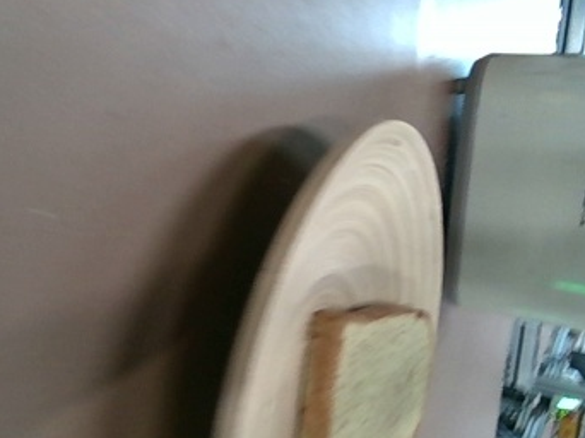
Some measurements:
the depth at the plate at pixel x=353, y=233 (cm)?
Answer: 33.9 centimetres
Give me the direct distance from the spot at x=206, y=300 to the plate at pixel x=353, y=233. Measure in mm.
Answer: 95 millimetres
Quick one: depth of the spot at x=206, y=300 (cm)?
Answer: 27.7 centimetres
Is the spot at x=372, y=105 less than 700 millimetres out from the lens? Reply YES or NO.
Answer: YES
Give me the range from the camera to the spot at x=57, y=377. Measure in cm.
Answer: 20.3 centimetres
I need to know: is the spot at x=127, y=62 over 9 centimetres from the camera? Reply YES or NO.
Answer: YES
